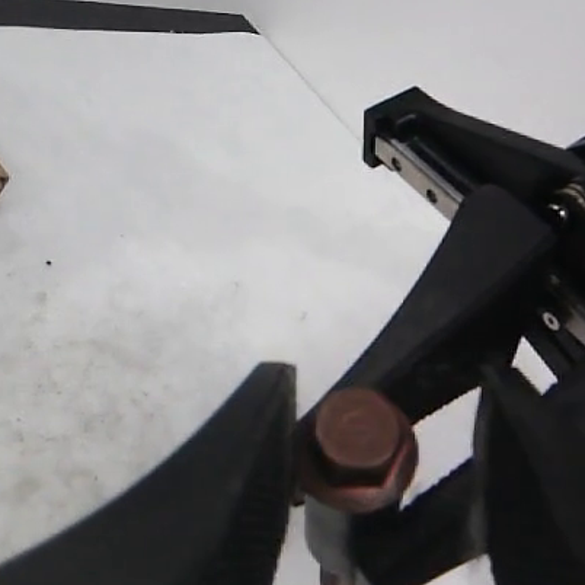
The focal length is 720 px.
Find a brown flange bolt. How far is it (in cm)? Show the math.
Pixel: (358, 460)
Edges: (342, 509), (381, 395)
Span in pixels = √((381 - 342)² + (509 - 395)²) = 120 px
True span ≈ 1.8 cm
Depth = focal length × true span / span in pixels = 720 × 1.8 / 120 = 10.8 cm
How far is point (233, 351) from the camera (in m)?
0.516
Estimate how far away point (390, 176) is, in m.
0.863
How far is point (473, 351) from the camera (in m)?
0.153
